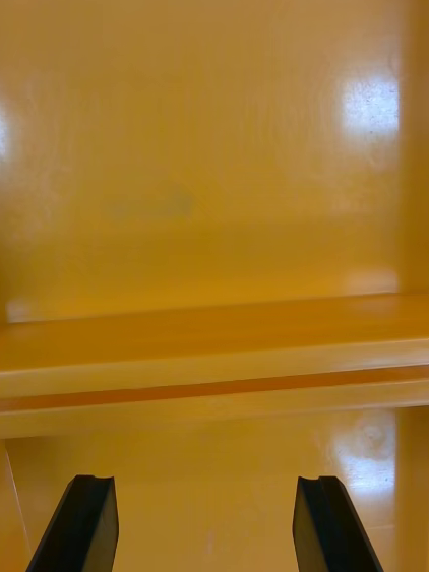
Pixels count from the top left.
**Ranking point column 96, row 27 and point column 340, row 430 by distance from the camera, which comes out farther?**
Probably point column 340, row 430.

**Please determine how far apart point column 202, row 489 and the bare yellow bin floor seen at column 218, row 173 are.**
Approximately 8.7 inches.

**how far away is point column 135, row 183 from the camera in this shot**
I'd say 9.2 inches.

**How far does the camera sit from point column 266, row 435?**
It's roughly 11.0 inches from the lens.

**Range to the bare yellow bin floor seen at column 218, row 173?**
The depth is 9.2 inches.

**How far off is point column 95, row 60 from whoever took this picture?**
Approximately 8.6 inches.

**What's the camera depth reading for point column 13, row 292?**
Somewhere near 9.8 inches.

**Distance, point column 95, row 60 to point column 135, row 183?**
Around 2.7 inches, point to point.

